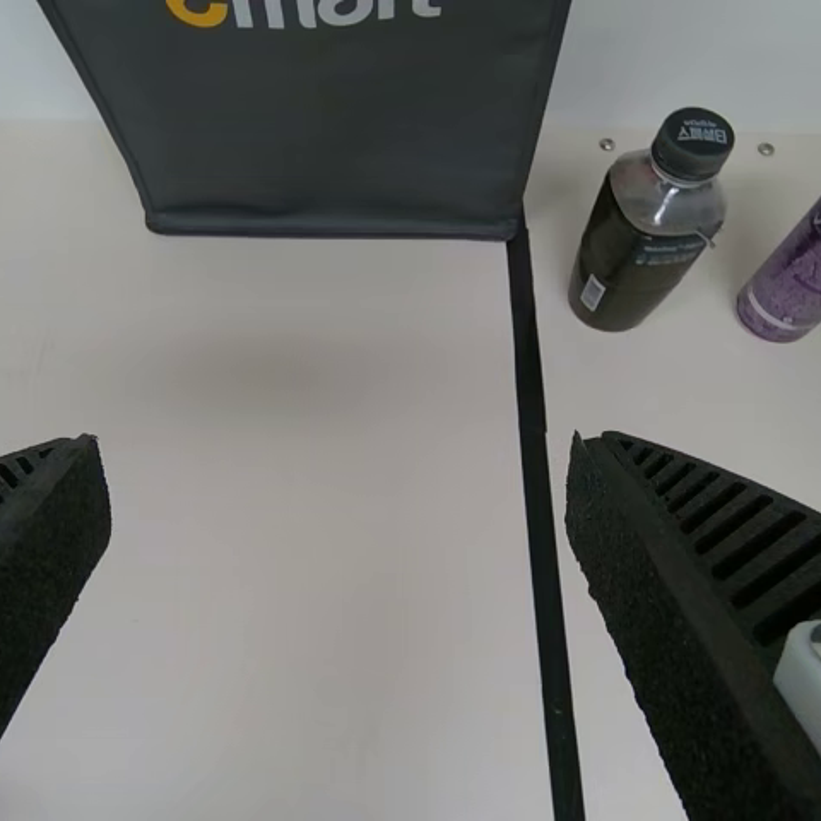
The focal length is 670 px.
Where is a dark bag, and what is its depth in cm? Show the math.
Pixel: (353, 118)
Edges: (105, 119), (539, 119)
Apparent size = 539 - 105 = 434 px
Actual size ≈ 29.3 cm
Distance = focal length · actual size / apparent size = 670 · 29.3 / 434 = 45.2 cm
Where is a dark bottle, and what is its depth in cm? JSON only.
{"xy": [661, 206], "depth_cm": 39.2}
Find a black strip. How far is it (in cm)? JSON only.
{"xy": [565, 773], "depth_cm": 38.4}
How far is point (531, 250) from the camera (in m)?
0.54
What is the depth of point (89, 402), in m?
0.48
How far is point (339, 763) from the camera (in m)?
0.39
